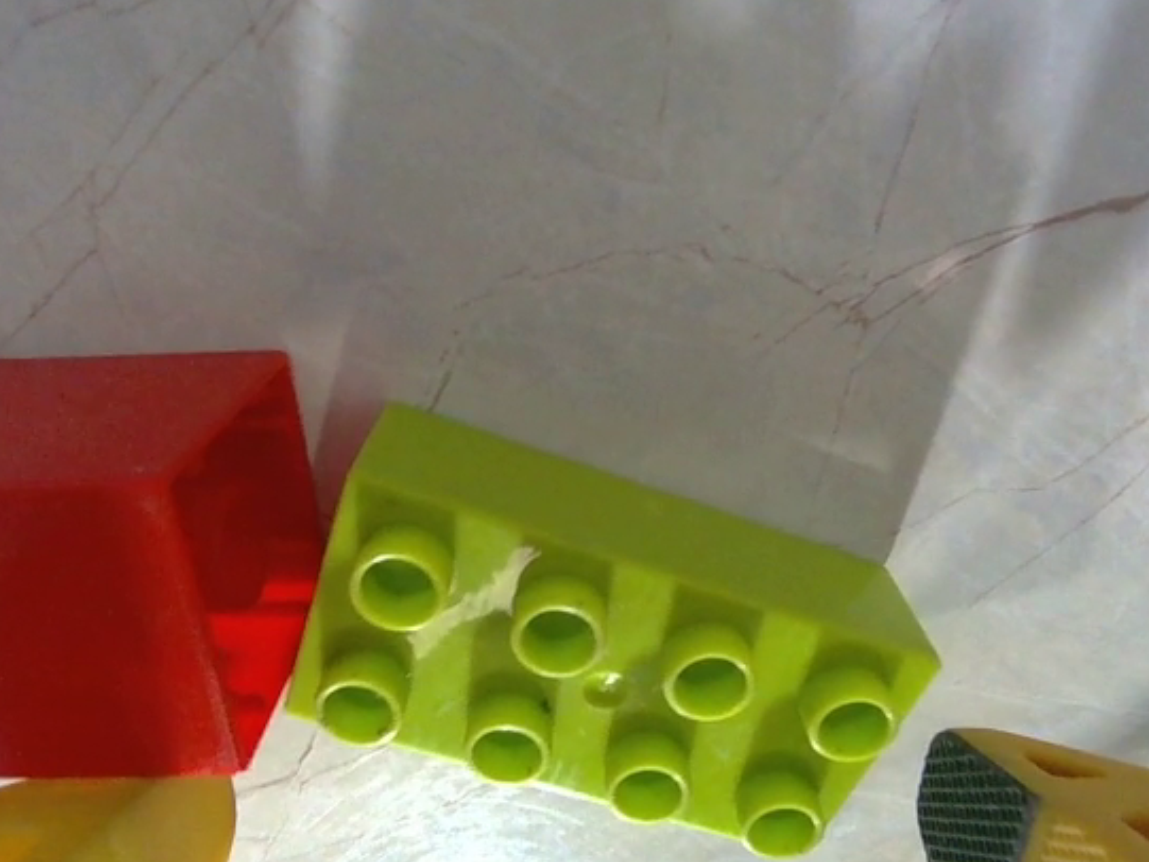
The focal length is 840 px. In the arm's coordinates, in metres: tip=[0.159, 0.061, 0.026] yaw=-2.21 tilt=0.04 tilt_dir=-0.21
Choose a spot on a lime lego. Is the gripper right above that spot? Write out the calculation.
Lime lego: pixel (612, 663)
Going straight down, the gripper lands at: (579, 766)
Offset right in the image ≈ 0.004 m
Offset up in the image ≈ 0.014 m
Image right, in the arm's axes = (cos(yaw), sin(yaw)) = (cos(-2.21), sin(-2.21)) = (-0.597, -0.803)
Image up, in the arm's axes = (-sin(yaw), cos(yaw)) = (0.803, -0.597)
Move = offset right · image right + offset up · image up = 0.004 · (-0.597, -0.803) + 0.014 · (0.803, -0.597) = (0.009, -0.012) m
Goal = tip + move = (0.159, 0.061) + (0.009, -0.012) = (0.168, 0.049) m
Length of the move = √(0.009² + (-0.012)²) = 0.015 m
Lined up (within 0.02 m)? 0.015 < 0.02, so yes
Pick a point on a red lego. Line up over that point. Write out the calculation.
Red lego: pixel (88, 567)
Going straight down, the gripper lands at: (579, 766)
Offset right in the image ≈ -0.038 m
Offset up in the image ≈ 0.035 m
Image right, in the arm's axes = (cos(yaw), sin(yaw)) = (cos(-2.21), sin(-2.21)) = (-0.597, -0.803)
Image up, in the arm's axes = (-sin(yaw), cos(yaw)) = (0.803, -0.597)
Move = offset right · image right + offset up · image up = -0.038 · (-0.597, -0.803) + 0.035 · (0.803, -0.597) = (0.051, 0.010) m
Goal = tip + move = (0.159, 0.061) + (0.051, 0.010) = (0.210, 0.071) m
Length of the move = √(0.051² + 0.010²) = 0.052 m
Already lined up (within 0.02 m)? 0.052 ≥ 0.02, so no
